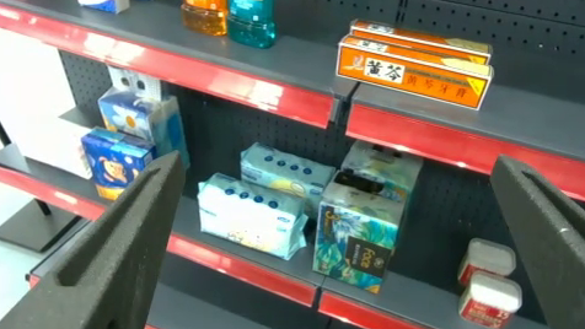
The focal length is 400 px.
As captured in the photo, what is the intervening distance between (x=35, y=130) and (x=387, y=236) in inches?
30.90

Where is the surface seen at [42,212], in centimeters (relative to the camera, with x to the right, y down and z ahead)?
(-84.2, 16.5, 139.0)

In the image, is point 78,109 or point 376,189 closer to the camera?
point 376,189

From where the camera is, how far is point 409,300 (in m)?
0.714

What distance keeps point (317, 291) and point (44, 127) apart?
684 mm

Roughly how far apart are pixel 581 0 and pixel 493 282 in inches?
17.97

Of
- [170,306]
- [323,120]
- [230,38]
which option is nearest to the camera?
[323,120]

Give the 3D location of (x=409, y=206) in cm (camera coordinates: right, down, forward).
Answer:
(22.8, 8.2, 76.5)

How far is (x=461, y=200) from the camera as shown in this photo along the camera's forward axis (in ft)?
2.669

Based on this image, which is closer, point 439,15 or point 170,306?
point 439,15

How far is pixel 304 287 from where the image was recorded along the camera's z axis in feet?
2.395

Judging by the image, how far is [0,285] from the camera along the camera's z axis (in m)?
1.220

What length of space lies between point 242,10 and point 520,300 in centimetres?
63.2

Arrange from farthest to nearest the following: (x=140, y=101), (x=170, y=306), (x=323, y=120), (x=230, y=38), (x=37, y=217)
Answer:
(x=37, y=217)
(x=170, y=306)
(x=140, y=101)
(x=230, y=38)
(x=323, y=120)

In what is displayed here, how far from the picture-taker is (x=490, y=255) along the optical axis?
0.705 metres

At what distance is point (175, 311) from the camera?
102.8 centimetres

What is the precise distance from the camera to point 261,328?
1.012 m

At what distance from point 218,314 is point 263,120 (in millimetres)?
518

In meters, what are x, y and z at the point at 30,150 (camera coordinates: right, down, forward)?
(-0.587, -0.031, 0.930)

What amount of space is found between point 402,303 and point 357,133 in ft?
1.266

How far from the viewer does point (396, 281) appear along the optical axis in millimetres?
746

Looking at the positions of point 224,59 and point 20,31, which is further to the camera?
point 20,31

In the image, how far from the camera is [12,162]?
945mm
